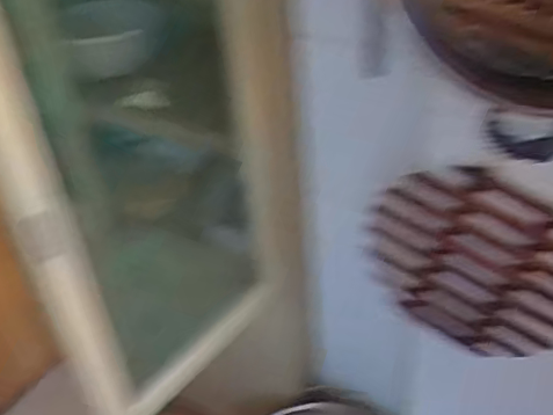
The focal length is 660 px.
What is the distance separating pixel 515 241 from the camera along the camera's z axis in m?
0.842

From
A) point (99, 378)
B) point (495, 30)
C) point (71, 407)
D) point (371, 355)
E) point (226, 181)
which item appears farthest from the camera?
point (71, 407)

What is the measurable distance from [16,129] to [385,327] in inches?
33.28

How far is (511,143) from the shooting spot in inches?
27.14

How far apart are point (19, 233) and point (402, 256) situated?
0.505 m

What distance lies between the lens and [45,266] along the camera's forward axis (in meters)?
0.816

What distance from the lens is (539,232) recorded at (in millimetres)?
821

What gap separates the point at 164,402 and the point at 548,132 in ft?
2.447

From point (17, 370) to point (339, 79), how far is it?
4.113 feet

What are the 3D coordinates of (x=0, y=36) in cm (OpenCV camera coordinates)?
(-27.9, -17.3, 68.1)

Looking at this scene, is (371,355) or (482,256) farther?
(371,355)

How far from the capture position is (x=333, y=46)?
964 mm

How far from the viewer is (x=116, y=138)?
1503 millimetres

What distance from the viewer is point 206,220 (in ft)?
4.488

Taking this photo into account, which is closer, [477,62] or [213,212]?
[477,62]

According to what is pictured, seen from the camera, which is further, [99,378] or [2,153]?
[99,378]

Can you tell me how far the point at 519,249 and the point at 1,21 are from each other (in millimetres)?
662

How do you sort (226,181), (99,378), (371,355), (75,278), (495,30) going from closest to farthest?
1. (495,30)
2. (75,278)
3. (99,378)
4. (226,181)
5. (371,355)

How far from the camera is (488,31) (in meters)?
0.721

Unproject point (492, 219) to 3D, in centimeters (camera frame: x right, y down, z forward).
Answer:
(28.0, 1.6, 84.6)

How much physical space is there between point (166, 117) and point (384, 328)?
0.597 metres

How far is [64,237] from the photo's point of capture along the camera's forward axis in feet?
2.609

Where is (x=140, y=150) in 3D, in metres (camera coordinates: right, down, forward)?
(-0.294, -0.124, 1.445)
